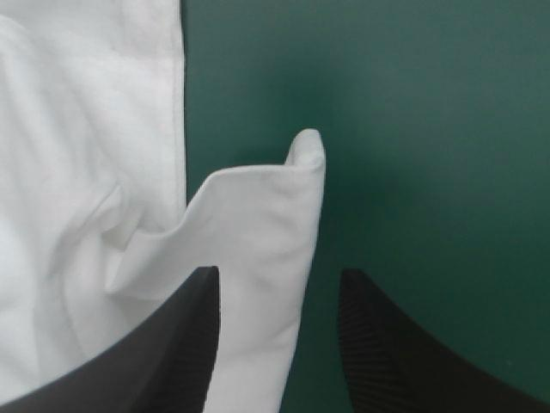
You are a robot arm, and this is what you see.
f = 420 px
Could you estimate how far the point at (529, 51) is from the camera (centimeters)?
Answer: 15.1 centimeters
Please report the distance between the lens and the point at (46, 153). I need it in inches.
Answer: 6.7 inches
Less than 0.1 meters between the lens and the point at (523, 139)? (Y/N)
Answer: N
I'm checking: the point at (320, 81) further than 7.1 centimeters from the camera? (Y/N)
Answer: Y
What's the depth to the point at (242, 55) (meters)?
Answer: 0.159 meters
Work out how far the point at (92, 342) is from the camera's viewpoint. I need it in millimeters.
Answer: 186 millimeters
